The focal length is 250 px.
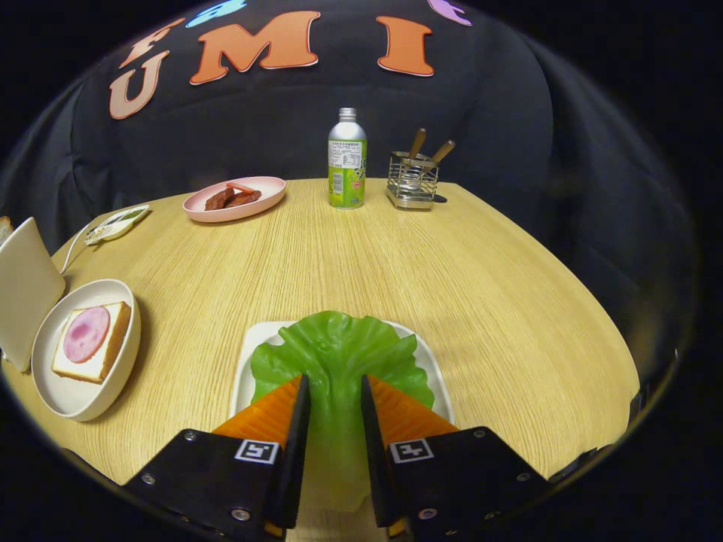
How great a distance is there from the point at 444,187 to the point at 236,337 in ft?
2.052

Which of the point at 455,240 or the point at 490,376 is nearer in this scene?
the point at 490,376

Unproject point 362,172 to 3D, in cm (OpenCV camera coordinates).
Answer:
(0.5, -19.5, 39.8)

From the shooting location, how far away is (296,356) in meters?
0.147

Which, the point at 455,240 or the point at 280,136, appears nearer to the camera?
the point at 455,240

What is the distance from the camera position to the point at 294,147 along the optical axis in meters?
0.598

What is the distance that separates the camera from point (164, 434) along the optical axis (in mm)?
92

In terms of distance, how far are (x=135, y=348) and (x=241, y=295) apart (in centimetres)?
12.8

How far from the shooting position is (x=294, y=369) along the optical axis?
142 millimetres

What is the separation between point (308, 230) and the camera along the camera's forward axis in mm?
368

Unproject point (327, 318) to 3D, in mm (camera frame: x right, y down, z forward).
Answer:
(-24, 38, 168)

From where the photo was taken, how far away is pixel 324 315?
169 mm

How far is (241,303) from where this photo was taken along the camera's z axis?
0.223 meters

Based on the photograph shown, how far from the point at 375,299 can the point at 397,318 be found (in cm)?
3.4

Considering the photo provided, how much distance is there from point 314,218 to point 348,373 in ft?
1.078

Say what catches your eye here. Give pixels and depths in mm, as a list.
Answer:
- leafy greens (337,350): 153 mm

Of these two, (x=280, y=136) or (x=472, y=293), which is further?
(x=280, y=136)

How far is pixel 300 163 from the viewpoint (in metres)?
0.634
